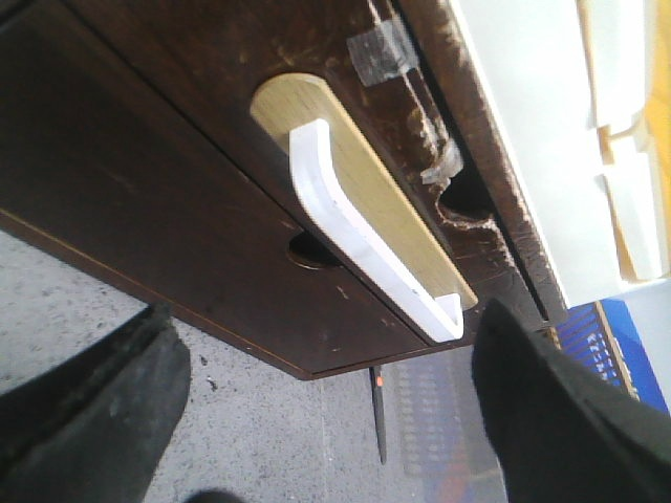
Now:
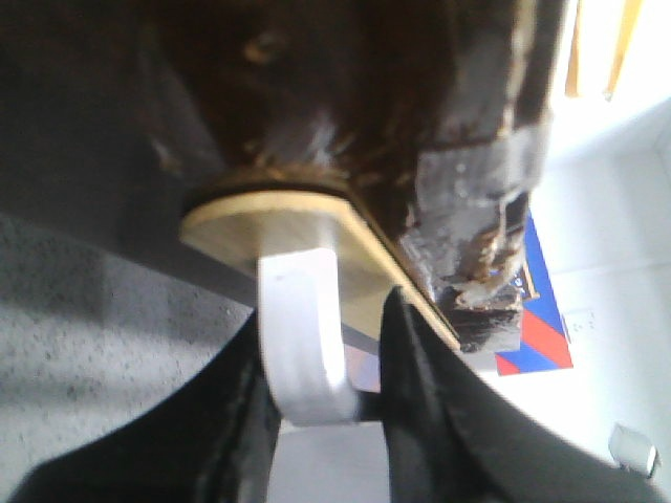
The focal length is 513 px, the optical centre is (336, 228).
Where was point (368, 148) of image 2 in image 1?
on the gripper
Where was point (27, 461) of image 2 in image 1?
out of view
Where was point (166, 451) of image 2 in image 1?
on the gripper
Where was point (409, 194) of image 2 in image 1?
on the gripper
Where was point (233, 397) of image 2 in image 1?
on the gripper
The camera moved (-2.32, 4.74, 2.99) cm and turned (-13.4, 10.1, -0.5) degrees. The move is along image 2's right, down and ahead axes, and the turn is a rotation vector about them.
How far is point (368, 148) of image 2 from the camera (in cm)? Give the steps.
Match in image 1: it moves with the camera, so can't triangulate
Depth by eye ≈ 7.7 cm
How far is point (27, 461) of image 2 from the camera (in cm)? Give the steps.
Match in image 1: out of view, so can't triangulate
Depth by eye ≈ 19.1 cm
